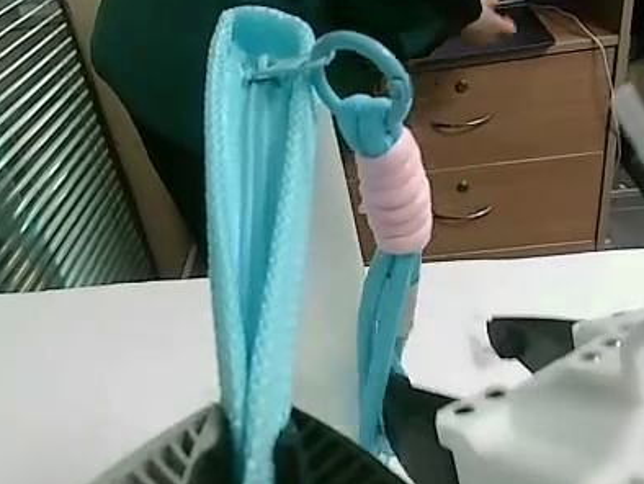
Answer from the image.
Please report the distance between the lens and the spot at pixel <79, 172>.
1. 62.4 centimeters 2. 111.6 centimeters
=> 2.
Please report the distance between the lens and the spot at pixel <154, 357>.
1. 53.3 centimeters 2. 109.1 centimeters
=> 1.
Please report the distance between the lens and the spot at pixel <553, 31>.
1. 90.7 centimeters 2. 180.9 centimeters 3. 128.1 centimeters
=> 3.
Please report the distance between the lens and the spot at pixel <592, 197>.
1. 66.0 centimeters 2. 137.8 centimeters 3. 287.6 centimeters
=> 2.
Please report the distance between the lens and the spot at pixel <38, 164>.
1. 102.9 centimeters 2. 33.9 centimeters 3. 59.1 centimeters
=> 1.
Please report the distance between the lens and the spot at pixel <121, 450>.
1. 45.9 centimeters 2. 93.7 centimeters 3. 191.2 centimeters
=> 1.
